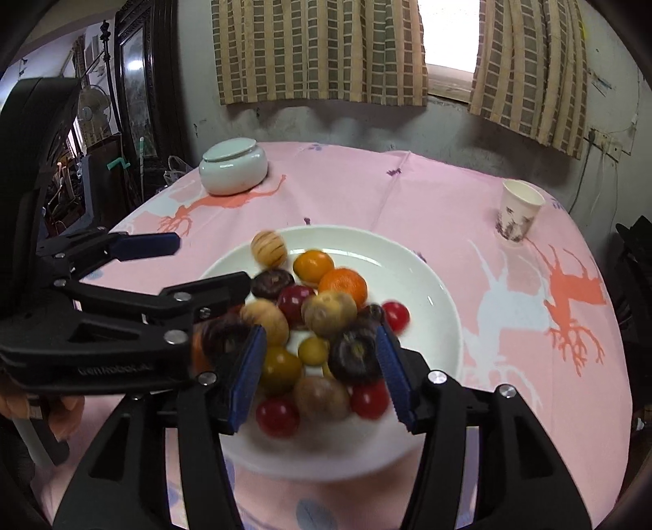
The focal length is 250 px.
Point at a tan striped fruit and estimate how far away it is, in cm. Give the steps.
Location: (268, 249)
Edge pixels: (264, 230), (273, 268)
Span in the image = √((273 - 264)² + (268 - 230)²) = 39 px
Physical span ≈ 4.1 cm
Distance = focal length · physical span / span in the image = 250 · 4.1 / 39 = 26.3 cm
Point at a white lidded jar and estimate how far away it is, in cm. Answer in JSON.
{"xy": [233, 171], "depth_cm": 40.4}
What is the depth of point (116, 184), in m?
1.272
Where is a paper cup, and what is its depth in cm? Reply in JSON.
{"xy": [520, 214], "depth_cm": 26.0}
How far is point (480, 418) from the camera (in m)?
0.062
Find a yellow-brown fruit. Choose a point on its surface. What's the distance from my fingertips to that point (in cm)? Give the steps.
Where the fingertips would meet: at (324, 335), depth ≈ 12.9 cm
Yellow-brown fruit: at (330, 312), depth ≈ 18.3 cm
Forward = object depth - fingertip depth = 18.3 - 12.9 = 5.4 cm
Right of the fingertips ≈ 0.5 cm
Down from the fingertips ≈ -0.2 cm
Straight-line distance = √(forward² + right² + down²) = √(5.4² + 0.5² + (-0.2)²) = 5.4 cm
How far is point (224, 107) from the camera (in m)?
1.049
